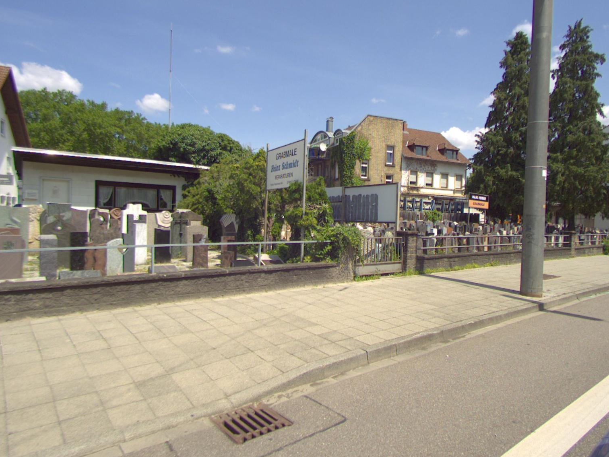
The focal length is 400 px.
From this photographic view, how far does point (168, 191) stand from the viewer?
55.9ft

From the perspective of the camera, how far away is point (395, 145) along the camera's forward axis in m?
43.9

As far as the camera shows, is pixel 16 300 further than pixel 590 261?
No

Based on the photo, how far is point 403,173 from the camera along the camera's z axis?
44426 millimetres

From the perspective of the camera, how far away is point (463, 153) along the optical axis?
48950 millimetres

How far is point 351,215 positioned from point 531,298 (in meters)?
5.20

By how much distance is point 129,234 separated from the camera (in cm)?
793

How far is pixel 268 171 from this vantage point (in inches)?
411

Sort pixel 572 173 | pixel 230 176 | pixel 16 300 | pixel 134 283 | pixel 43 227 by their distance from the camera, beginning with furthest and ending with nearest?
pixel 572 173, pixel 230 176, pixel 43 227, pixel 134 283, pixel 16 300

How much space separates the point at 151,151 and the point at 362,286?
51.1ft

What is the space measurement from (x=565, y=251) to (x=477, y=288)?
391 inches

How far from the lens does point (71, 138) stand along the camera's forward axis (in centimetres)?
7316

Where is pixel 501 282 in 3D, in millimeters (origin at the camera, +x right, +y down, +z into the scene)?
(4519, 1190, 9141)

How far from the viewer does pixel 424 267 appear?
10.1 m

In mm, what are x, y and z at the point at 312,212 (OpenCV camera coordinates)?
(181, -338, 8829)

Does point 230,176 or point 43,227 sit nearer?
point 43,227

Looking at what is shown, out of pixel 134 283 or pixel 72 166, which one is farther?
pixel 72 166

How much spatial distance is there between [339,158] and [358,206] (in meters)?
31.4

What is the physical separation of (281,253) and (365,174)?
1430 inches

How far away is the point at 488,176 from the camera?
105ft

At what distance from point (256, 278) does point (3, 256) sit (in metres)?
3.83

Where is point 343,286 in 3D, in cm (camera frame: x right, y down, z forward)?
(78, 109, 786)

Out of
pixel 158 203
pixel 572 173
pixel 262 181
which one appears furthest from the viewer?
pixel 572 173
